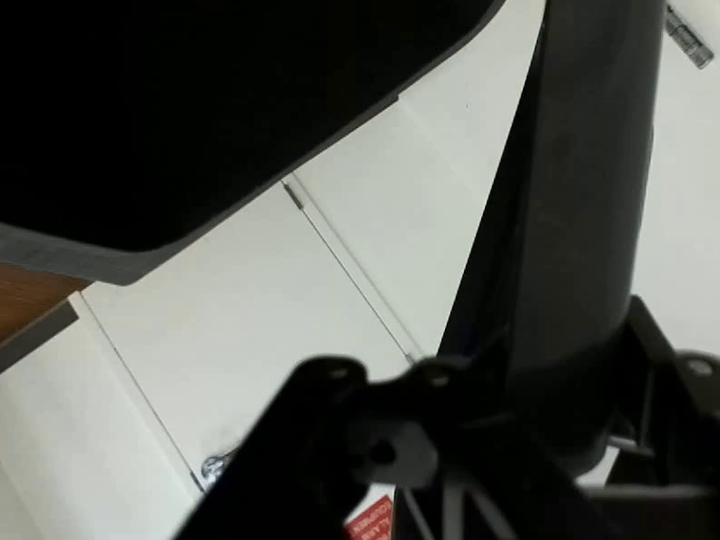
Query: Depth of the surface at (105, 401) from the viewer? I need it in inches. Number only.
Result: 109
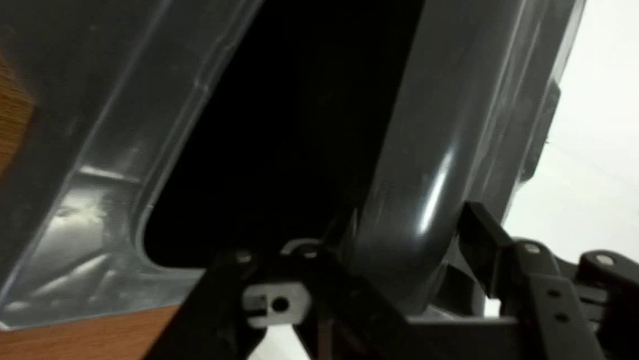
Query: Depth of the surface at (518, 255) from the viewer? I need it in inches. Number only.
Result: 5
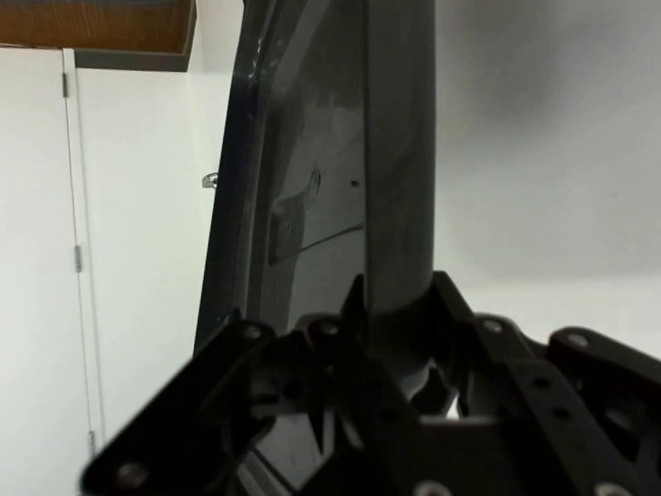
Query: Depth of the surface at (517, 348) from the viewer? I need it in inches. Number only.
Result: 5
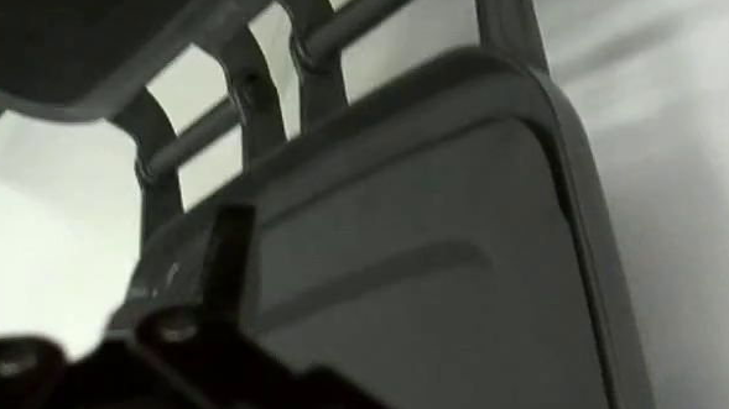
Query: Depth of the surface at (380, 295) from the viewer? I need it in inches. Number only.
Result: 20
